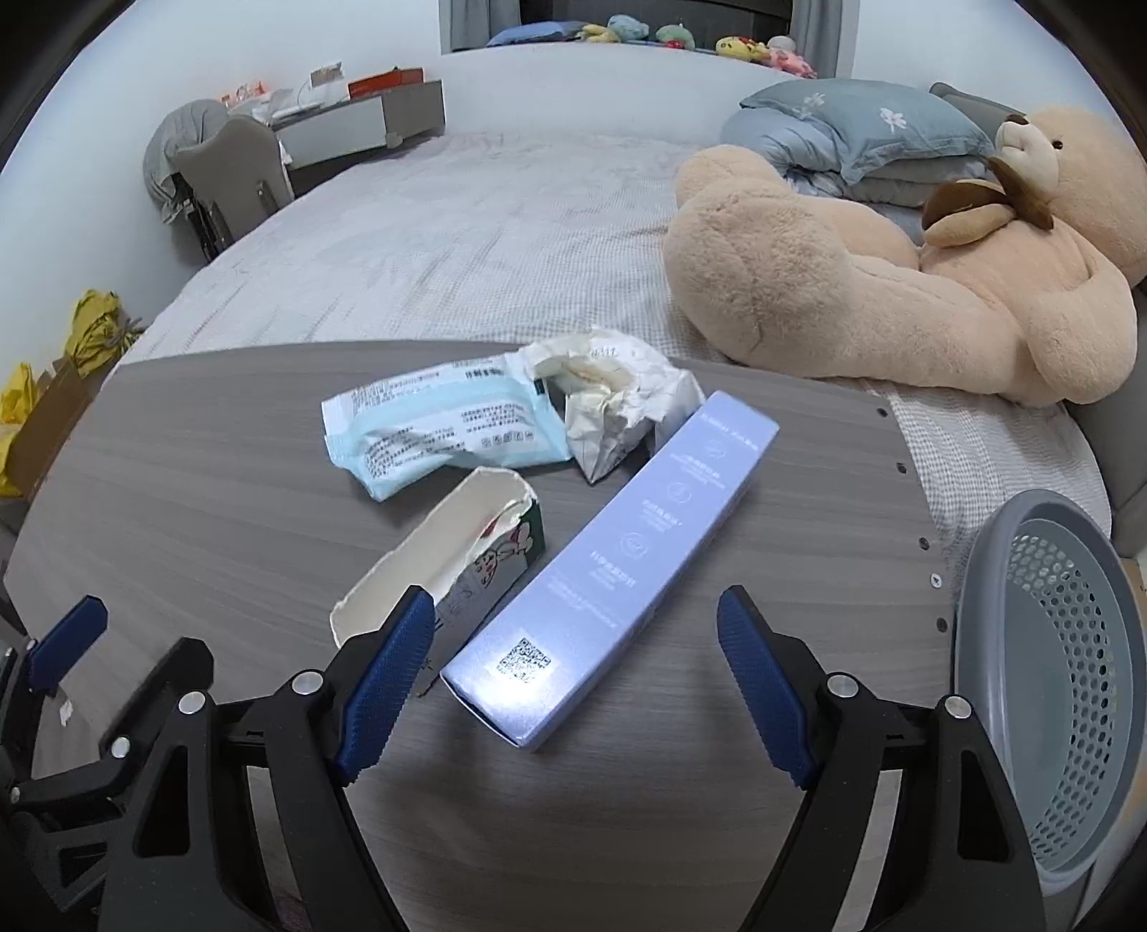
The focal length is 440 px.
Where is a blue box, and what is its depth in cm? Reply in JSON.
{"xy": [543, 652], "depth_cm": 11.4}
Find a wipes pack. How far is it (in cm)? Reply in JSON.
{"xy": [472, 412], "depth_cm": 18.6}
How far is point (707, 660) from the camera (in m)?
0.15
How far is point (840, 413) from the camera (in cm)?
23.1
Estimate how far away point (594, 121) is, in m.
1.16
